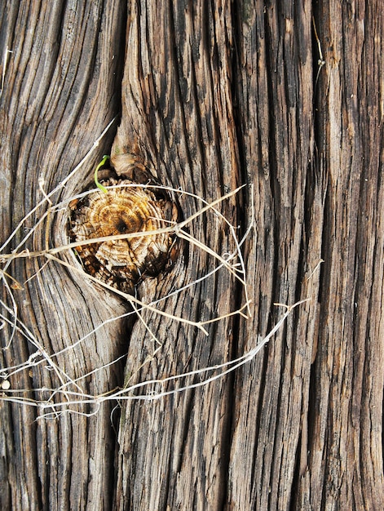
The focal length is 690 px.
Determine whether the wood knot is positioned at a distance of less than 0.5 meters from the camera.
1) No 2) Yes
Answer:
2
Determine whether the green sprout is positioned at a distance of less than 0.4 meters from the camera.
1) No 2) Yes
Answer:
2
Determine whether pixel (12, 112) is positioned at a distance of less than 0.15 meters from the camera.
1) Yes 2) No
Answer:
2
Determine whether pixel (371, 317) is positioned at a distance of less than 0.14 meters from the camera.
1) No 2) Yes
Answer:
1
